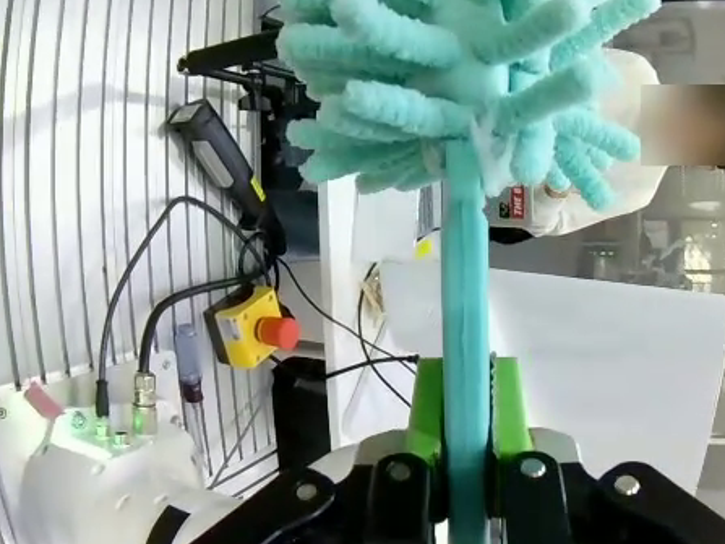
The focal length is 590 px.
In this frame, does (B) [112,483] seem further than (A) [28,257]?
No

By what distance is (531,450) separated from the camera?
0.355 feet

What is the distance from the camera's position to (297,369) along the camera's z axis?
0.830 meters

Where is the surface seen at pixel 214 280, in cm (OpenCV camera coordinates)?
(-17.6, 1.1, 68.6)

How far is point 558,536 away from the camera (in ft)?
0.275

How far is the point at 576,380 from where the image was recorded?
1.929 feet

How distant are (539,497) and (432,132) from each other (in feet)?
0.231

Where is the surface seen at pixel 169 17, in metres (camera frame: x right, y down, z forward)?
(-0.229, -0.290, 0.613)

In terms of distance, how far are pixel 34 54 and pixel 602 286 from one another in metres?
0.574

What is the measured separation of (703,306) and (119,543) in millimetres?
526

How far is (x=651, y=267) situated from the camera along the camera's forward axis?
2266 millimetres

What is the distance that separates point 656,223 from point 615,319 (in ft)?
6.554

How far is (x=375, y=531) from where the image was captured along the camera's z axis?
8.9 cm

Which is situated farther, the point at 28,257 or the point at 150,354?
the point at 150,354

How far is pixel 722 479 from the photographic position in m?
2.205

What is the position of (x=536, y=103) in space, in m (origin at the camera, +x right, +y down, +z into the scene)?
(0.033, -0.032, 0.105)

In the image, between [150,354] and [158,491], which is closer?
[158,491]

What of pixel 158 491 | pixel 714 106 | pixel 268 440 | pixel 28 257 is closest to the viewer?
pixel 158 491

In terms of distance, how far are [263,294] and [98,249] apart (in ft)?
0.716

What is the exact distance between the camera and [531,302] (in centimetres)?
55.2

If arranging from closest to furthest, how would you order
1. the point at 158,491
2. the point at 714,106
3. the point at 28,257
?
the point at 158,491 < the point at 28,257 < the point at 714,106

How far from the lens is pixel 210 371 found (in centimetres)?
69.7

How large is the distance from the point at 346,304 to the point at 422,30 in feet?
2.238
